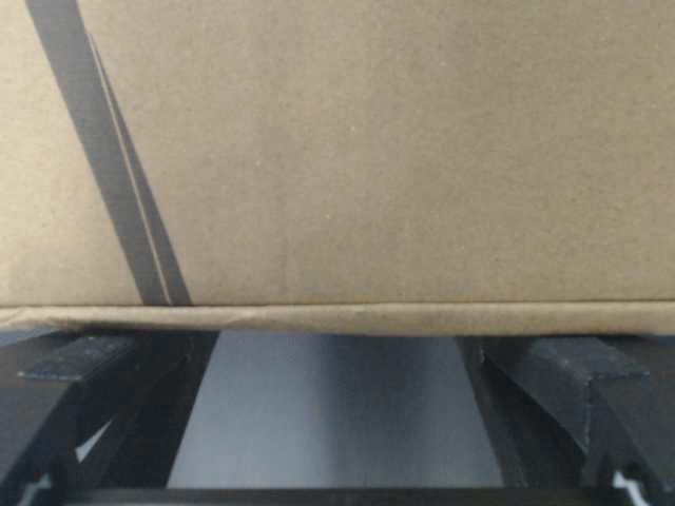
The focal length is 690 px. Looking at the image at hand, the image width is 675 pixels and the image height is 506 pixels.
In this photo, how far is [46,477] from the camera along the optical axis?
0.081 m

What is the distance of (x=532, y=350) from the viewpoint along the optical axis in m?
0.103

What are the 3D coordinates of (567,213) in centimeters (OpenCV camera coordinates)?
(3.1, -0.7, 9.2)

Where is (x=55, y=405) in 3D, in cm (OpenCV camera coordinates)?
(-3.3, 1.7, 8.2)

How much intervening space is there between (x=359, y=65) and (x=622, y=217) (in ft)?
0.133

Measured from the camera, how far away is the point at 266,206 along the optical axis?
0.310ft

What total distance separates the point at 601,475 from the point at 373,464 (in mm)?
119

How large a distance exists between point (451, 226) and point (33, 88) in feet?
0.195

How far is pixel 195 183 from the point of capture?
0.310 ft

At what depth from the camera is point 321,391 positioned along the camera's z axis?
0.644ft

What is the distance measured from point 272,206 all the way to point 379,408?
114 millimetres

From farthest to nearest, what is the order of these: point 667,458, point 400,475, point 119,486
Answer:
point 400,475 → point 119,486 → point 667,458

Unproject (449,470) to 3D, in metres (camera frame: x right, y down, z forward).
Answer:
(0.033, 0.059, 0.193)

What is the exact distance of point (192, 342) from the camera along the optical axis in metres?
0.134

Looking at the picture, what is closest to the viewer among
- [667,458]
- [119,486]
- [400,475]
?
[667,458]

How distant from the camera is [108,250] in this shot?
99 millimetres

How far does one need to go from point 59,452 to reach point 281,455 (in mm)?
120

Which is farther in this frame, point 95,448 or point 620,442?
point 95,448

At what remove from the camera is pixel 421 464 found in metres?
0.193

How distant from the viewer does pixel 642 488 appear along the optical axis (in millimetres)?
77

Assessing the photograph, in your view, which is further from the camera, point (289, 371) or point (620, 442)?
point (289, 371)

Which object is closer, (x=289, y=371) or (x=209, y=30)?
(x=209, y=30)
